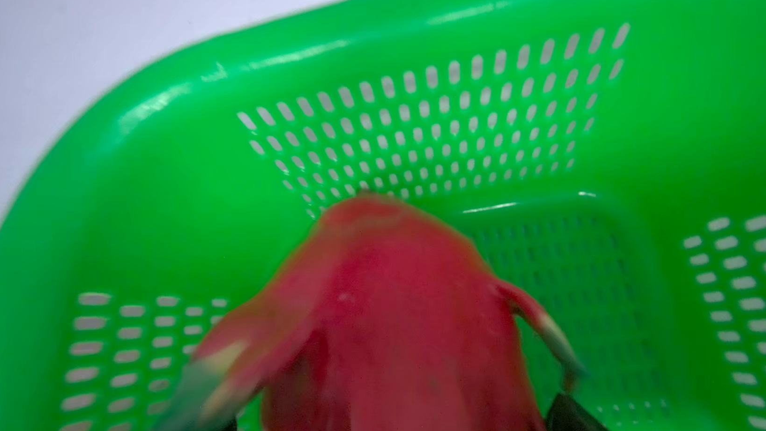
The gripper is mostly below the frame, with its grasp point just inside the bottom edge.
**right shift needed to reach the green basket at [676, 78]?**
yes

**State the gripper-frame displacement from the fingertips to the blurred magenta dragon fruit at [399, 320]. [mm]**
2 mm to the right, 28 mm up, 6 mm forward

**how far do the fingers have to go forward to get to the green basket at [676, 78]
[mm]**
~50 mm

**Up or down in the image to point at the green basket at [676, 78]?**
up

